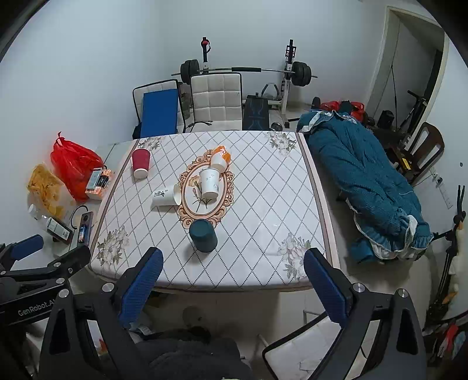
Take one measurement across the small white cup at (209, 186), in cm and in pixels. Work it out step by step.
Real span ≈ 10.7 cm
Opposite edges: (209, 167), (209, 199)
Span in the image = 199 - 167 = 32 px
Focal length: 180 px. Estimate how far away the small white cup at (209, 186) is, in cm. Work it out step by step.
Depth = focal length × real span / span in the image = 180 × 10.7 / 32 = 60.2 cm
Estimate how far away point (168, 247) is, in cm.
52.5
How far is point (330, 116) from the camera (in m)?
1.491
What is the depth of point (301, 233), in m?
0.539
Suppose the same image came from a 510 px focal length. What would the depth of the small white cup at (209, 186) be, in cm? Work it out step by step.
Depth = focal length × real span / span in the image = 510 × 10.7 / 32 = 170.5 cm
